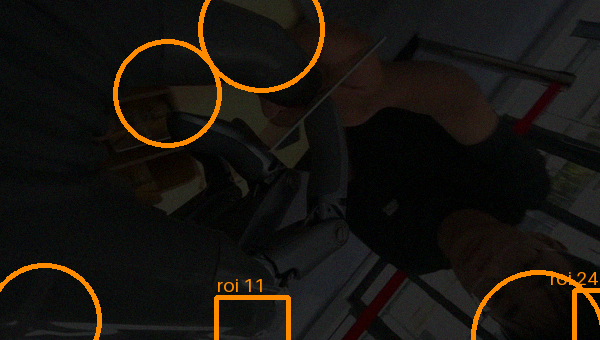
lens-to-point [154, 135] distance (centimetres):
22.4
